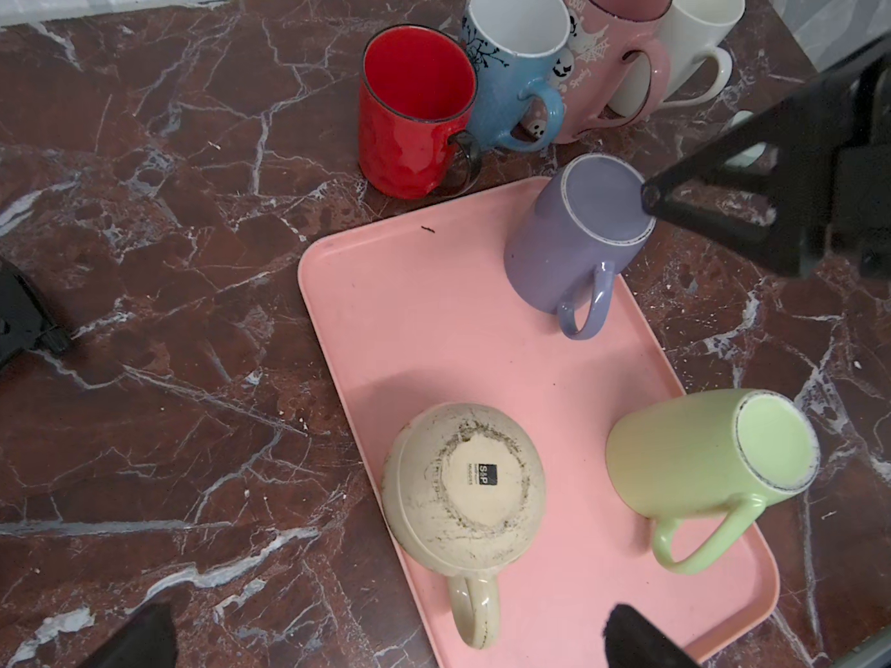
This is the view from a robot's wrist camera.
If the green mug at (704, 455) slid straight away from the gripper, which way would it move across this image, left or right? Answer: right
Which side of the green mug at (704, 455) do I put my fingers on to slide it closer to the gripper, right or left, in the camera view? Answer: right
To drag the purple mug at (584, 232) toward the centre of the photo, which way should it be pulled, right or left? Answer: left
Suppose the red mug at (417, 89) gets packed so it sits right over the purple mug at (584, 232). In the photo, does the red mug at (417, 89) move left or right? Answer: right
